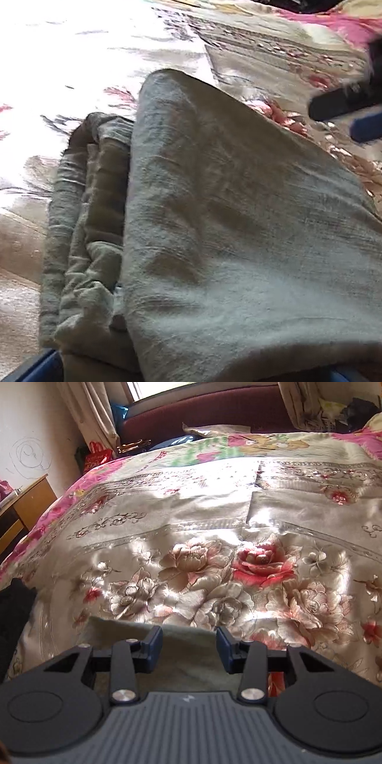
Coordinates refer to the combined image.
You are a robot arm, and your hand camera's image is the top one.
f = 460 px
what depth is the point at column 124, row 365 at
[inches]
It's roughly 6 in from the lens.
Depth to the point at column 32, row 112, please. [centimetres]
It's about 33 cm away.
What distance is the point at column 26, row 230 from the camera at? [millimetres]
220 mm.
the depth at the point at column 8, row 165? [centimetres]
About 26 cm from the camera.
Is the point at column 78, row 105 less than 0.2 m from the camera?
No.
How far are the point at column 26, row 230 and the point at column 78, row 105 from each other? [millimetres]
Just about 199 mm.
